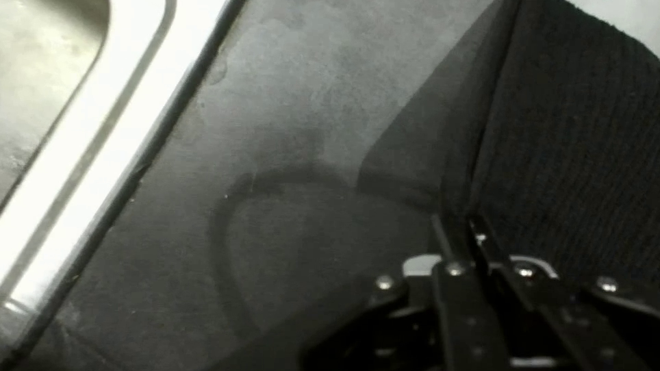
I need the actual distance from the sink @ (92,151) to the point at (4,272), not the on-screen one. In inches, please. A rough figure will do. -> 3
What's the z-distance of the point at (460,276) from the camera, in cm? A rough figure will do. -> 12
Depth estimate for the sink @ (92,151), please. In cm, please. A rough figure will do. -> 25
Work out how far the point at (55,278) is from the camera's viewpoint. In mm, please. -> 249
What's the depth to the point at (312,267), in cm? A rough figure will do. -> 25
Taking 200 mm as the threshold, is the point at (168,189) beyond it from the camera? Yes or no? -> Yes
